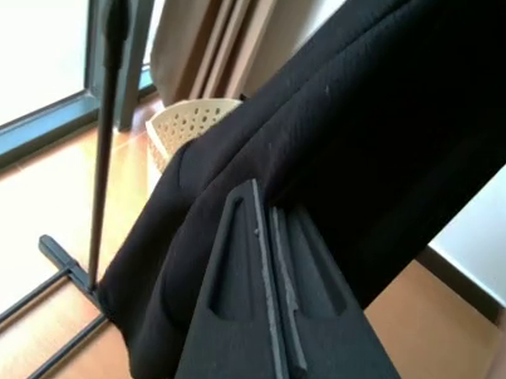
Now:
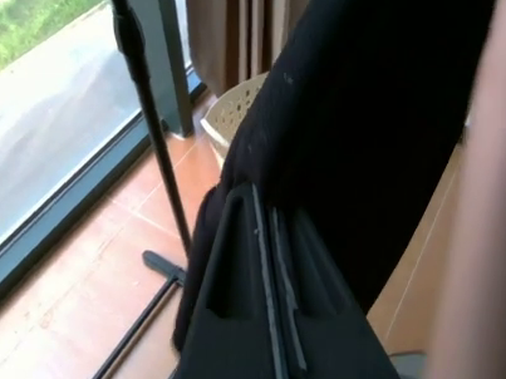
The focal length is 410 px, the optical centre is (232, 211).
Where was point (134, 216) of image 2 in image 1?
[43, 195]
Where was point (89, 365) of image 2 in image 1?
out of view
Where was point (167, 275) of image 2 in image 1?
[61, 266]
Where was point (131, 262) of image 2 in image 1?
[23, 243]
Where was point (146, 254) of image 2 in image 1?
[44, 238]
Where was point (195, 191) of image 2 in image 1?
[113, 186]
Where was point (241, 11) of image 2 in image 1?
[214, 32]
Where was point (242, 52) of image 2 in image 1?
[203, 69]
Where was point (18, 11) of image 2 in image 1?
out of view
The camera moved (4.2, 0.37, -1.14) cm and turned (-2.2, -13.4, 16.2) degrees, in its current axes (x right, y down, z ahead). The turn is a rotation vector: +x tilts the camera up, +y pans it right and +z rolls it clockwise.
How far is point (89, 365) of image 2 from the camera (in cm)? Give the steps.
In image 1: out of view, so can't triangulate
Estimated depth ≈ 100.8 cm
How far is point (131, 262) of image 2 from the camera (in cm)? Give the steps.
In image 1: (23, 243)
Lens distortion: small
Without the rotation = (23, 243) rotated by (2.2, 13.4, -16.2) degrees = (145, 265)
Parallax in x = 145 - 131 = 14 px
Pixels from centre = 145 - 232 = -87 px
Depth = (focal length · move right - pixels from centre · move ahead) / parallax = (410 · 4.2 - (-87) · (-1.14)) / 14 = (1722 - 99.18) / 14 = 1622.82 / 14 = 115.9 cm
